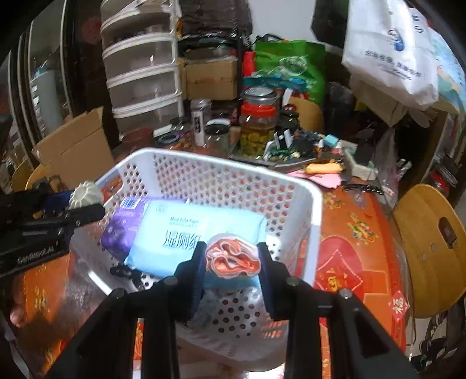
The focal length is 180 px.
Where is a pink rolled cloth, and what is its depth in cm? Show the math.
Position in the image: (232, 259)
Endpoints: (232, 234), (233, 278)
Span in the image = √((233 - 232)² + (278 - 234)²) = 44 px
True span ≈ 2.9 cm
Distance from the camera = focal length · true span / span in the image = 180 · 2.9 / 44 = 11.9 cm
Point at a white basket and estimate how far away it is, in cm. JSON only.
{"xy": [316, 210], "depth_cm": 17.5}
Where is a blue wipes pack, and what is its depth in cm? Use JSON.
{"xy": [189, 230], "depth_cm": 18.8}
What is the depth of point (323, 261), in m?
0.26
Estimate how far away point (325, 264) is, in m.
0.25
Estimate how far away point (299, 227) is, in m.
0.21
